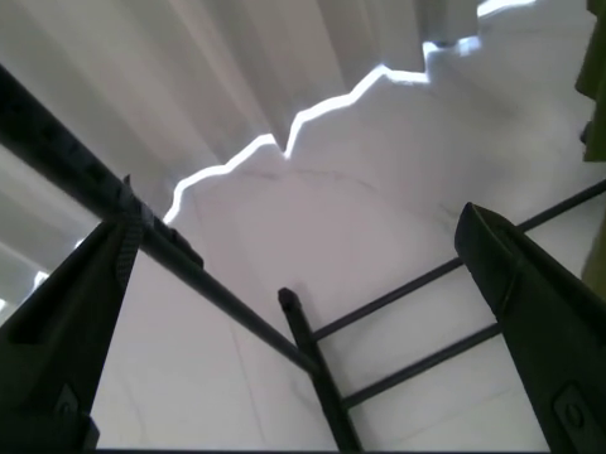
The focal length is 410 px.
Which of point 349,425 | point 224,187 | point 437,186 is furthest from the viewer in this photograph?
point 224,187

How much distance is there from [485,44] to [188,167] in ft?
2.885

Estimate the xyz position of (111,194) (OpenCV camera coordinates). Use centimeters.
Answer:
(-16.2, -2.7, 33.3)

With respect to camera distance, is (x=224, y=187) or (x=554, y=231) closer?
(x=554, y=231)

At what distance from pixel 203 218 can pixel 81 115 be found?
406 millimetres

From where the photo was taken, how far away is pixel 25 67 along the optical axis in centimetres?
82.4

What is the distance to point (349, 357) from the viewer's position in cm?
80.4

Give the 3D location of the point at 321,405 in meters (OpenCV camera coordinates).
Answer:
(0.032, 0.322, 0.741)

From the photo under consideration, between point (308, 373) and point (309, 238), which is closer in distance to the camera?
point (308, 373)

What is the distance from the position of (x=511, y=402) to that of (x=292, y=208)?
2.008ft

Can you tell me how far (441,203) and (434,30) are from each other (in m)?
0.516

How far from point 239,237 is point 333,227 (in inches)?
9.91

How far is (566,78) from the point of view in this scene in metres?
0.981

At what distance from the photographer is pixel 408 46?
43.19 inches

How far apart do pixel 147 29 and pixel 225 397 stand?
2.711 ft

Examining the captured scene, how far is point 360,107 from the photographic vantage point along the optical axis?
1166mm

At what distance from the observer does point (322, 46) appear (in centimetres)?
107.2

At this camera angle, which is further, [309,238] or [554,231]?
[309,238]

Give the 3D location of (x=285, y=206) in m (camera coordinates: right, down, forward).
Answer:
(-0.045, -0.053, 1.062)

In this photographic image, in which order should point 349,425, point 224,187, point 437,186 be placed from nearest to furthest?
point 349,425
point 437,186
point 224,187

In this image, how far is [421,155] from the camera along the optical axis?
3.303 feet

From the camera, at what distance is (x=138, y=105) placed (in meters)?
1.016

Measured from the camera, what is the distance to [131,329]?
3.291 ft
